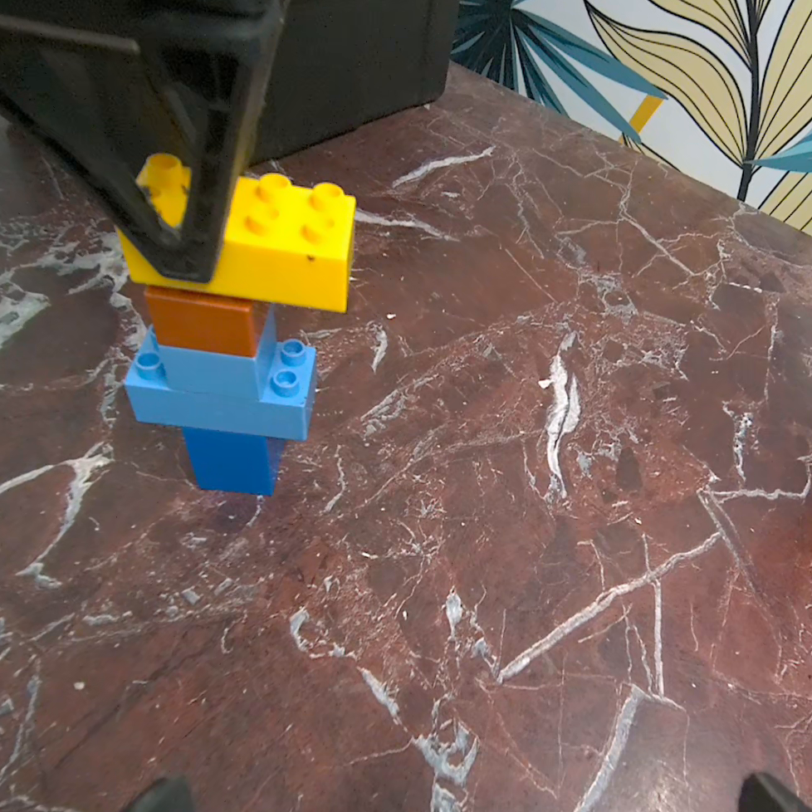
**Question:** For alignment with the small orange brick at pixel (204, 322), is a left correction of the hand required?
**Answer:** yes

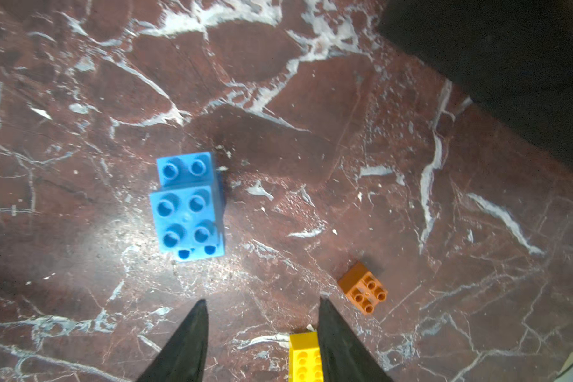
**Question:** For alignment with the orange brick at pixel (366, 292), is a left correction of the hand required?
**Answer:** no

